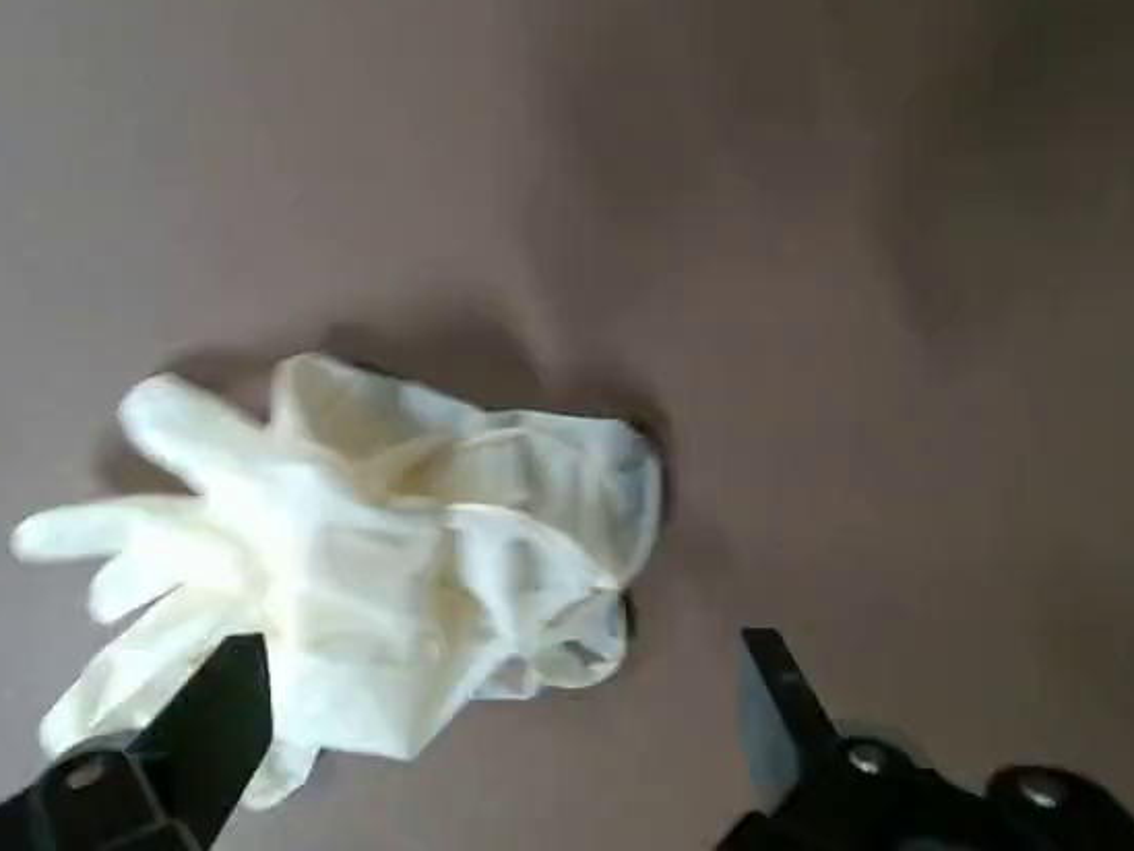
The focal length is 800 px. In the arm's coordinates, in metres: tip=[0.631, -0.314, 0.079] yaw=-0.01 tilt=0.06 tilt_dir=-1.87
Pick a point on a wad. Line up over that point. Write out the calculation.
Wad: pixel (368, 564)
Spot straight below the gripper: (522, 557)
Offset right in the picture ≈ -0.036 m
Offset up in the picture ≈ 0.001 m
Picture right, in the arm's axes = (cos(yaw), sin(yaw)) = (cos(-0.01), sin(-0.01)) = (1.000, -0.010)
Picture up, in the arm's axes = (-sin(yaw), cos(yaw)) = (0.010, 1.000)
Move = offset right × picture right + offset up × picture up = -0.036 × (1.000, -0.010) + 0.001 × (0.010, 1.000) = (-0.036, 0.001) m
Goal = tip + move = (0.631, -0.314) + (-0.036, 0.001) = (0.595, -0.313) m
Distance to move = √((-0.036)² + 0.001²) = 0.036 m
Already lined up (within 0.02 m)? 0.036 ≥ 0.02, so no
